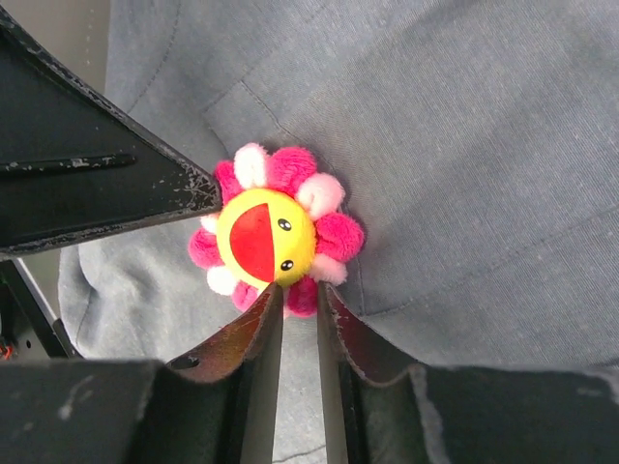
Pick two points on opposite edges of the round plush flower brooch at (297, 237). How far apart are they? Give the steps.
Actual size ≈ 5.2 cm
Edges: (221, 211), (352, 257)
Size in the image = √((352 - 221)² + (257 - 211)²) = 139 px
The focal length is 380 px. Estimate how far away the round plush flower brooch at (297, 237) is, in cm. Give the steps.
Depth = focal length · actual size / size in the image = 380 · 5.2 / 139 = 14.2 cm
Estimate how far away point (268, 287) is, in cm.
13.4
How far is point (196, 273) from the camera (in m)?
0.179
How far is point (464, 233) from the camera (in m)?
0.122
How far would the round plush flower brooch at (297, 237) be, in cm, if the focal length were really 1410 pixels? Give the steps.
Depth = focal length · actual size / size in the image = 1410 · 5.2 / 139 = 52.7 cm
